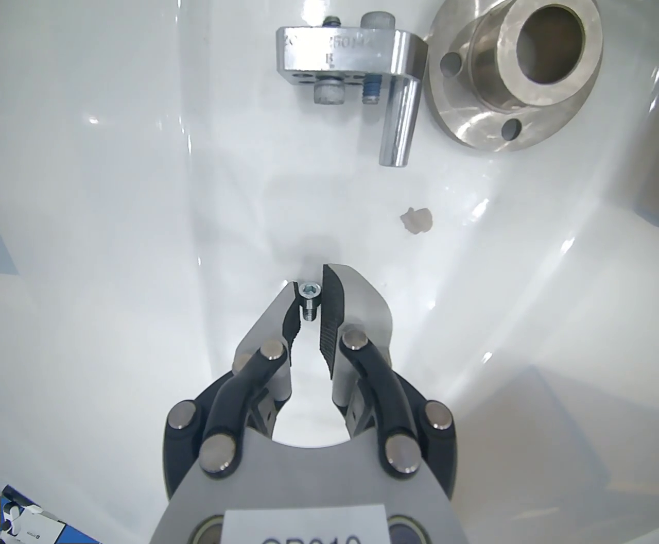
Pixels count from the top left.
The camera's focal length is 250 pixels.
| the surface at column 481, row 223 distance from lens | 107 millimeters |
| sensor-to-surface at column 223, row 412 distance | 66 millimeters |
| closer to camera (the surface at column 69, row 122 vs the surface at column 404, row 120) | The surface at column 404, row 120 |
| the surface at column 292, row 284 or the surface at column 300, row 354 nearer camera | The surface at column 292, row 284 |
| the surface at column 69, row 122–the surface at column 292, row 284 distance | 125 millimeters |
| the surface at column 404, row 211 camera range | 109 millimeters |
